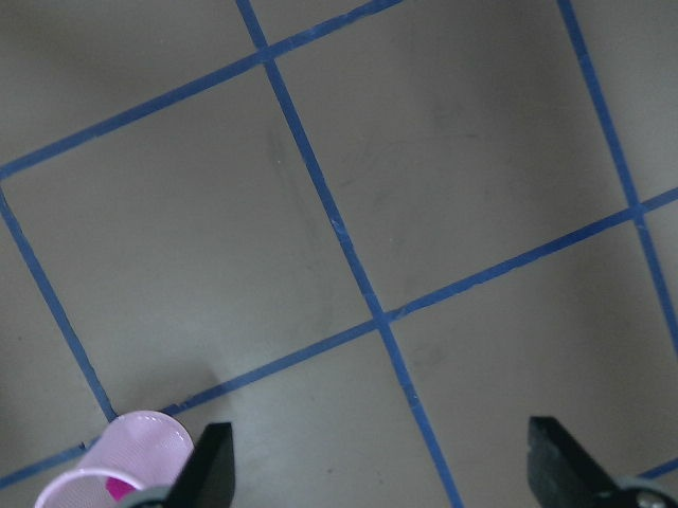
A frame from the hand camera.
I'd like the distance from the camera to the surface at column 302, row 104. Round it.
40 cm
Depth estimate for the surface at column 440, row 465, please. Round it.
44 cm
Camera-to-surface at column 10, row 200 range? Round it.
40 cm
